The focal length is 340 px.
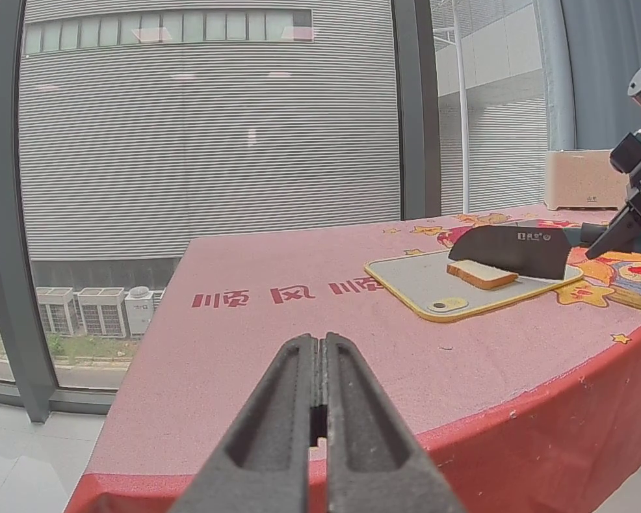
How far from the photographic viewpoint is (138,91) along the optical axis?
930 millimetres

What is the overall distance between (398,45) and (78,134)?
1.188 meters

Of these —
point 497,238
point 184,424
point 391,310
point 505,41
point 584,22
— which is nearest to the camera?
point 184,424

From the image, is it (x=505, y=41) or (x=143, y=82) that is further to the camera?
(x=505, y=41)

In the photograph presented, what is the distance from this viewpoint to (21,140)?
877mm

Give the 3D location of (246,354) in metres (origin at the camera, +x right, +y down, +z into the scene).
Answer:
(-0.063, 0.087, 0.299)

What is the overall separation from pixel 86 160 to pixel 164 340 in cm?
98.1

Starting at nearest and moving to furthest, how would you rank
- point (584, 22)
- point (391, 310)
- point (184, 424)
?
point (184, 424) < point (391, 310) < point (584, 22)

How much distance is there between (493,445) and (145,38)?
1.268 metres

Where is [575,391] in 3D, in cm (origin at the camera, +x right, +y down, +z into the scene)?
(18.7, 11.0, 22.1)

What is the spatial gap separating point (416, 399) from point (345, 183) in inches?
40.21

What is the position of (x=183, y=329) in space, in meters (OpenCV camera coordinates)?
(-0.137, 0.078, 0.334)

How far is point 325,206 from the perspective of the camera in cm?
120.1

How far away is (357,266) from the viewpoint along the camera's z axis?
0.513 meters

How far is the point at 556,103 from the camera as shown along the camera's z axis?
1062 mm

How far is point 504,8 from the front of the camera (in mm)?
1122

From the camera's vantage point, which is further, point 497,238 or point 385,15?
point 385,15

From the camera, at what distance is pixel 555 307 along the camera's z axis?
1.097 feet

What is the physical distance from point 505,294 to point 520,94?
1324mm

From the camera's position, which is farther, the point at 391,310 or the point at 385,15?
the point at 385,15

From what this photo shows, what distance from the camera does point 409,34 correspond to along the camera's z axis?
38.98 inches

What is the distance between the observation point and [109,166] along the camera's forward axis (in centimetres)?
98.3

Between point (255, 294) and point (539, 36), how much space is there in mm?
1477
